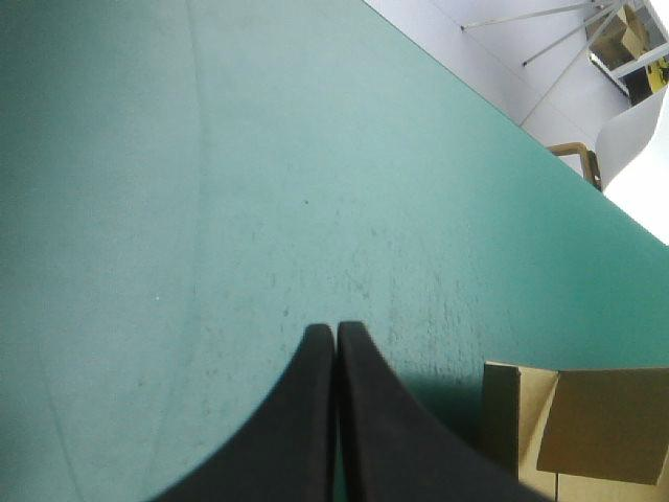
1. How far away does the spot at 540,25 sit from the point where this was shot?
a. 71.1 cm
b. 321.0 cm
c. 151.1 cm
b
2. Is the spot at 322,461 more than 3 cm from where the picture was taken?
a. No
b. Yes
b
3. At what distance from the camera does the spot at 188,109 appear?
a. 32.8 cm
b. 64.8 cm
a
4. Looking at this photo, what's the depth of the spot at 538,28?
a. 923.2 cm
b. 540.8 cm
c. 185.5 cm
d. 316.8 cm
d
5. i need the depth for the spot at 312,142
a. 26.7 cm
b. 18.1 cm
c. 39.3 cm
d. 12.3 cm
c
